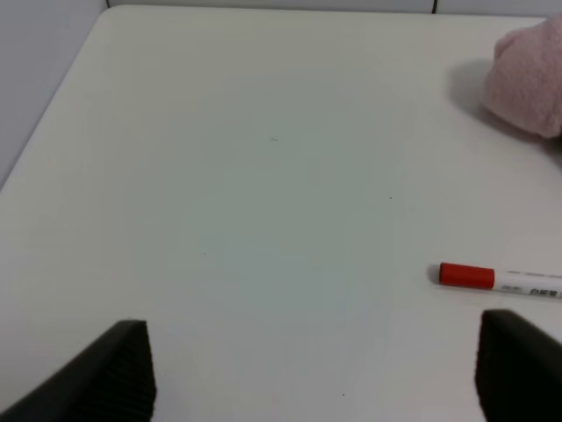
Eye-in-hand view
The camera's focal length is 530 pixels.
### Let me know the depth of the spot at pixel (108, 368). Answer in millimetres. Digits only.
98

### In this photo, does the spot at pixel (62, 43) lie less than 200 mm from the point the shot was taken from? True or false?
False.

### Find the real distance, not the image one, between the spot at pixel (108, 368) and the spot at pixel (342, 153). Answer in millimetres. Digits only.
422

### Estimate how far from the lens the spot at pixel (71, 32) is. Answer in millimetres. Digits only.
575

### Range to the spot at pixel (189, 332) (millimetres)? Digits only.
388

